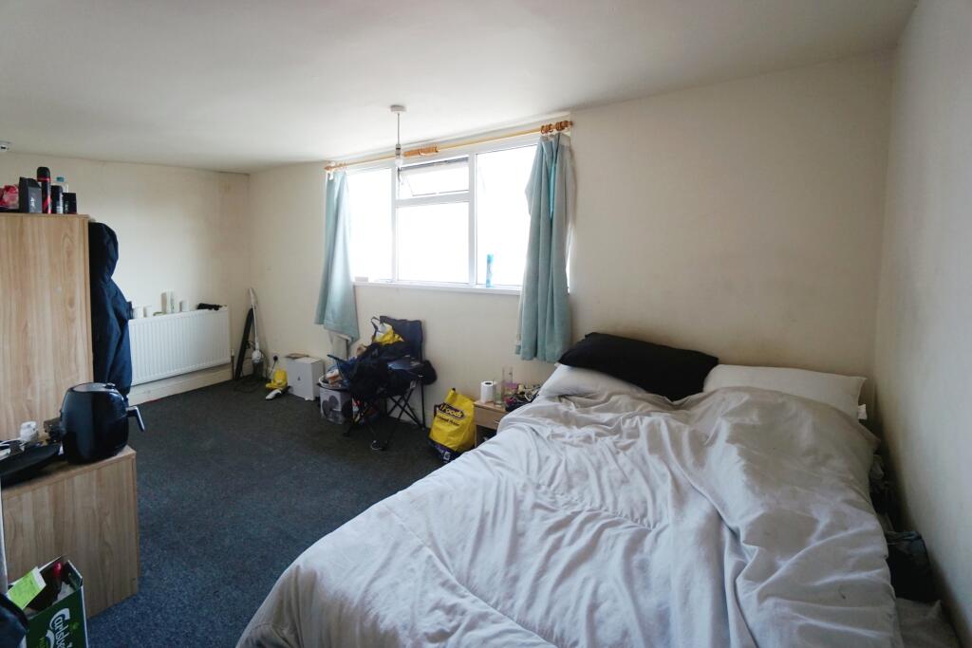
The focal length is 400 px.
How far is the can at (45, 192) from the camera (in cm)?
192.0
